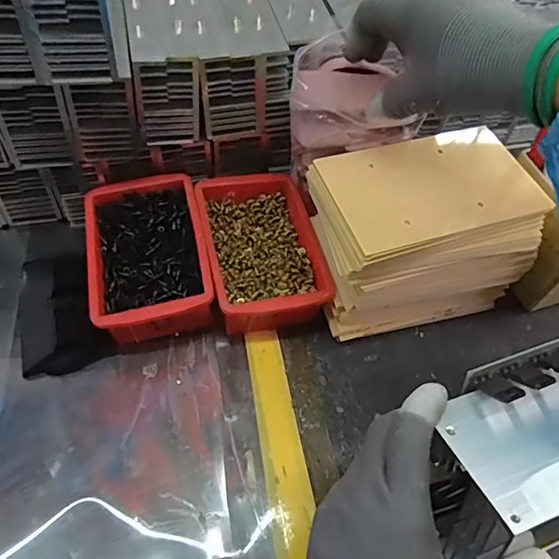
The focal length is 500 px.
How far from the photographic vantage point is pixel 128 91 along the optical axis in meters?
0.38

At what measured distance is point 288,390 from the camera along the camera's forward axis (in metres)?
0.42

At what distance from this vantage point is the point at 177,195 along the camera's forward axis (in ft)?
1.53

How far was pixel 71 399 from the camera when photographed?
0.40 meters

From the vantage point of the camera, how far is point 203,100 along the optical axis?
1.353 ft

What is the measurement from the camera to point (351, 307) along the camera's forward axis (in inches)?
15.88

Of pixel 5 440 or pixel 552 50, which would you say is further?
pixel 5 440

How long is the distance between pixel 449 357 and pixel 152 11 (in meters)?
0.39

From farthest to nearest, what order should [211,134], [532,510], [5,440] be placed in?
[211,134], [5,440], [532,510]

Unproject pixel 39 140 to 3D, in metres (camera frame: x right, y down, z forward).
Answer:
(-0.191, -0.111, 0.397)

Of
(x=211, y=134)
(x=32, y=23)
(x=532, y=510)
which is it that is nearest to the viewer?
(x=532, y=510)

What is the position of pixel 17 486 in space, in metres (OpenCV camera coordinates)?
(-0.188, 0.149, 0.359)

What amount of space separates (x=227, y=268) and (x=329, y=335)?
0.11 m

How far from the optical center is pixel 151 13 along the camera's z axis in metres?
0.41

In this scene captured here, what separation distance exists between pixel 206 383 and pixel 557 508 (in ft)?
0.85

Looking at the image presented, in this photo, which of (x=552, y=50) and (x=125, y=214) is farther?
(x=125, y=214)

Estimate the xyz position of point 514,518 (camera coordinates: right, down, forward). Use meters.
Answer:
(0.118, 0.120, 0.252)

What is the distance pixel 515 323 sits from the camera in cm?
47.7

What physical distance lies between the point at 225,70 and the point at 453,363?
31.5cm

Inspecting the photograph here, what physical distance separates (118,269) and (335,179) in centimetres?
20.0

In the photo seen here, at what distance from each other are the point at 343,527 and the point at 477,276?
0.24m

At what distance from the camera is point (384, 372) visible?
1.438ft

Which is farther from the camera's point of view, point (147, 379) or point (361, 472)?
point (147, 379)
